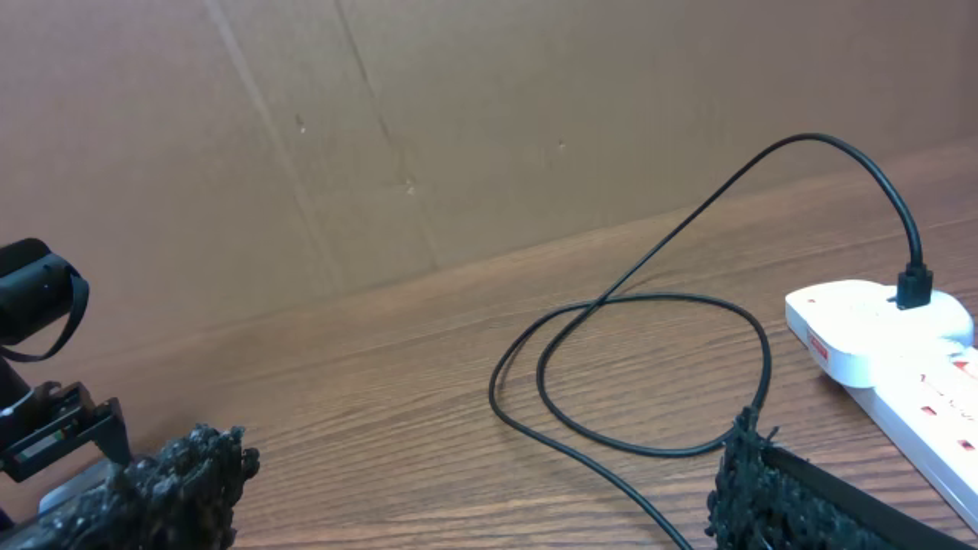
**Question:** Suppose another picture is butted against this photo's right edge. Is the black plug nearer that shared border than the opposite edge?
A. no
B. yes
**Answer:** B

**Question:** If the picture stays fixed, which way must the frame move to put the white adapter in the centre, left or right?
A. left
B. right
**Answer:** B

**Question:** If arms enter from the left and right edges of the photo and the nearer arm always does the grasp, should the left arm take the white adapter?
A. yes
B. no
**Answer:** B

